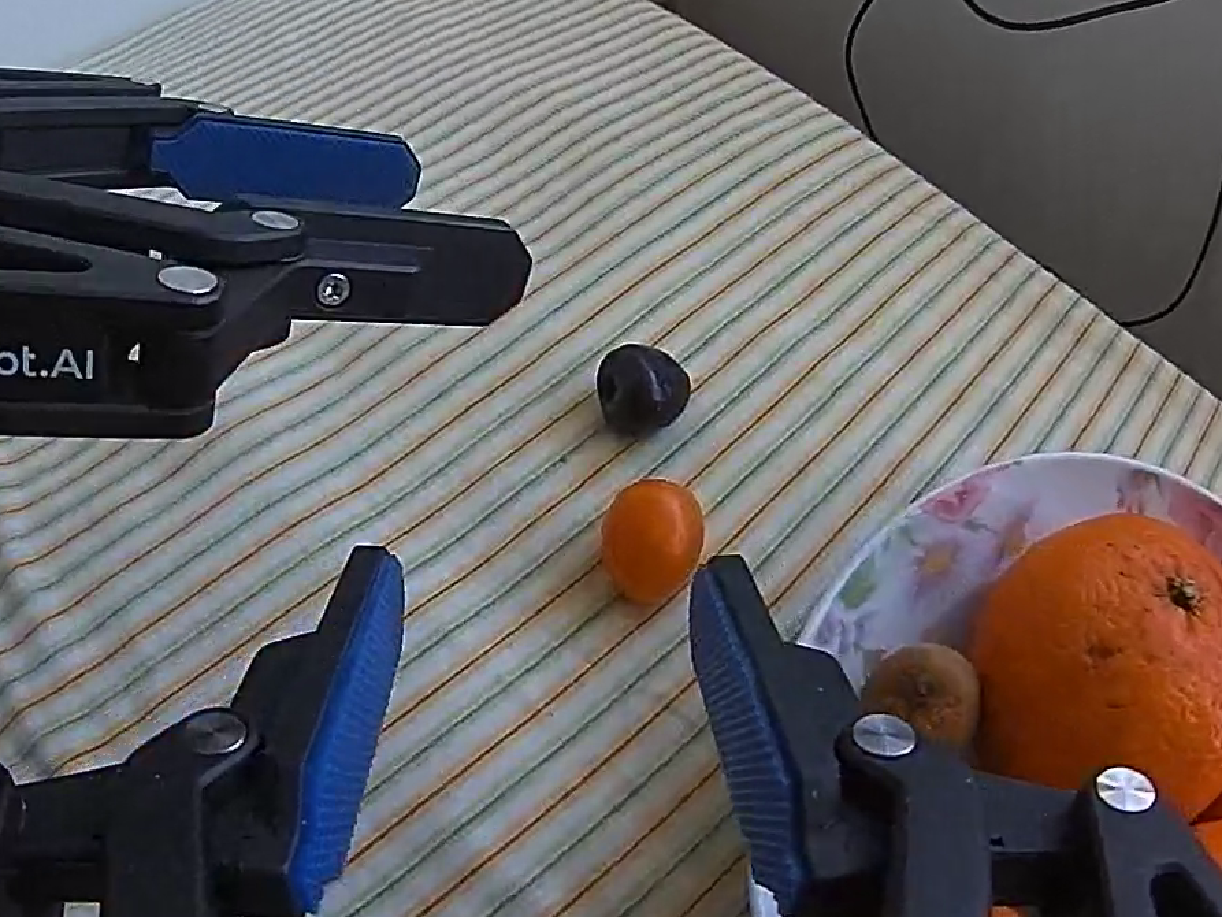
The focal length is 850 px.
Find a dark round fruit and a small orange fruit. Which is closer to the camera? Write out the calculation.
Dark round fruit: at (642, 389), depth ≈ 21.6 cm
Small orange fruit: at (650, 531), depth ≈ 18.6 cm
Depths: 18.6 < 21.6
Closer: small orange fruit
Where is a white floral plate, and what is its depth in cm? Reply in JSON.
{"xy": [916, 580], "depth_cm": 17.1}
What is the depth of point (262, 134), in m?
0.165
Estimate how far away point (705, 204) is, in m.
0.280
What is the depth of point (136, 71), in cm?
34.8
